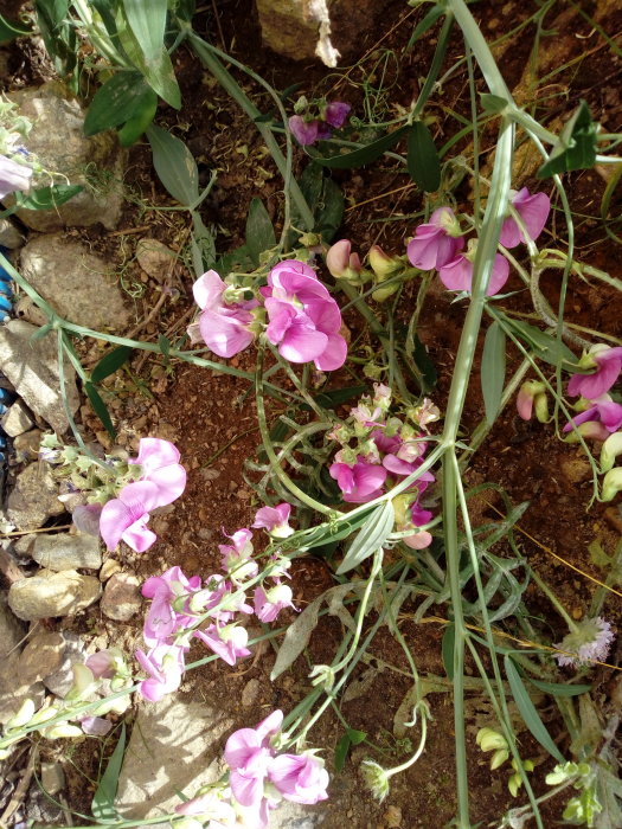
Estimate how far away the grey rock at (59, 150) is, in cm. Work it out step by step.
Endpoints: (46, 85), (46, 233)
Physical size ≈ 7.6 cm
Apparent size = 233 - 85 = 148 px
Focal length ≈ 770 px
Distance from the camera = focal length * physical size / apparent size = 770 * 7.6 / 148 = 39.5 cm
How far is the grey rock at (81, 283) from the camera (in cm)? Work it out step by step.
Endpoints: (32, 239), (123, 330)
Physical size ≈ 7.0 cm
Apparent size = sqrt((123 - 32)^2 + (330 - 239)^2) = 129 px
Distance from the camera = focal length * physical size / apparent size = 770 * 7.0 / 129 = 41.8 cm
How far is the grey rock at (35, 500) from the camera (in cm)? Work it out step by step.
Endpoints: (7, 515), (56, 483)
Physical size ≈ 3.3 cm
Apparent size = sqrt((56 - 7)^2 + (515 - 483)^2) = 59 px
Distance from the camera = focal length * physical size / apparent size = 770 * 3.3 / 59 = 43.1 cm
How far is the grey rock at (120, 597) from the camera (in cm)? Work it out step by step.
Endpoints: (122, 572), (122, 622)
Physical size ≈ 2.8 cm
Apparent size = 622 - 572 = 50 px
Distance from the camera = focal length * physical size / apparent size = 770 * 2.8 / 50 = 43.1 cm
